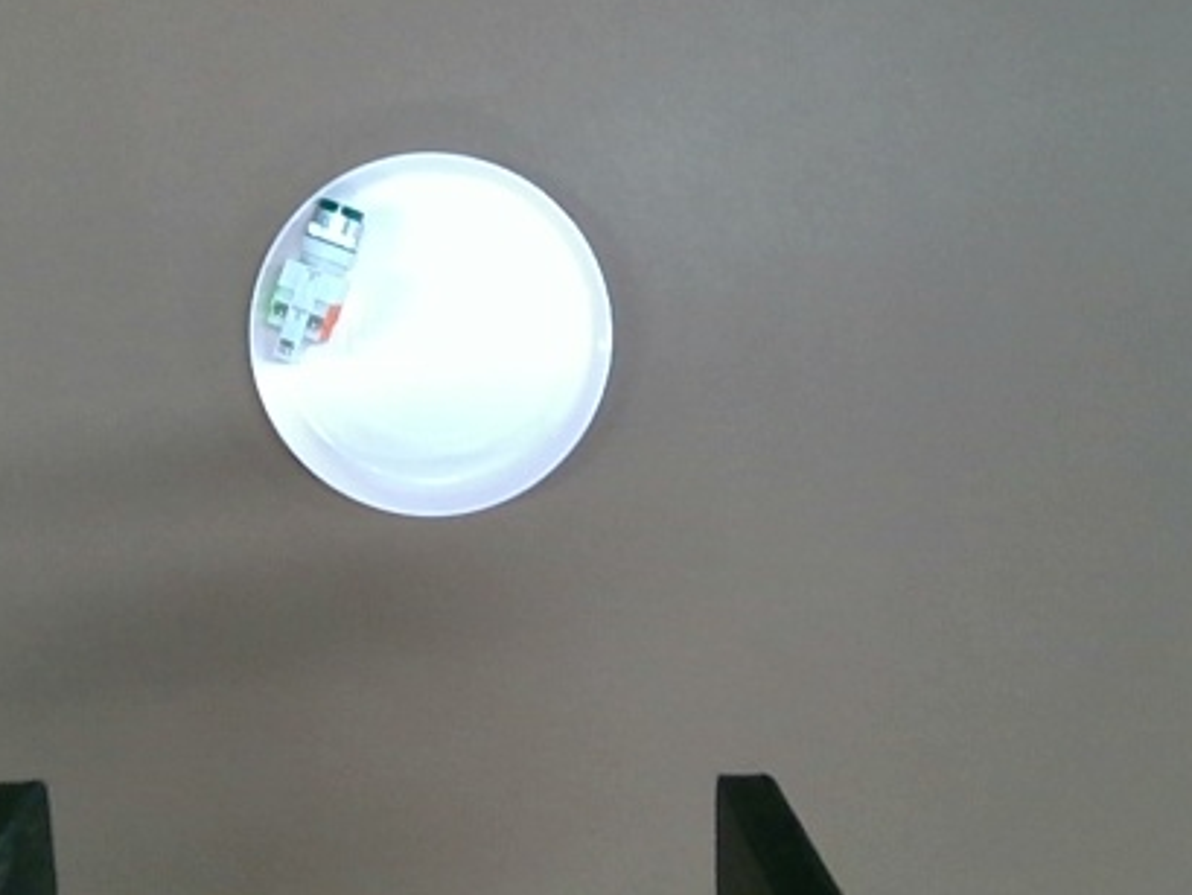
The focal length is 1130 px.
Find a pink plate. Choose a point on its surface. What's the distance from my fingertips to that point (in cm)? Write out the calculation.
Where the fingertips would meet: pixel (384, 800), depth ≈ 16.4 cm
Pink plate: pixel (467, 386), depth ≈ 58.9 cm
Forward = object depth − fingertip depth = 58.9 − 16.4 = 42.5 cm
Right of the fingertips ≈ 1.6 cm
Down from the fingertips ≈ -6.1 cm
Total distance = √(forward² + right² + down²) = √(42.5² + 1.6² + (-6.1)²) = 43.0 cm
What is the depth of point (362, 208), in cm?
58.0
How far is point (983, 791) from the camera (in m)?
0.607
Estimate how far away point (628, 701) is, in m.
0.606
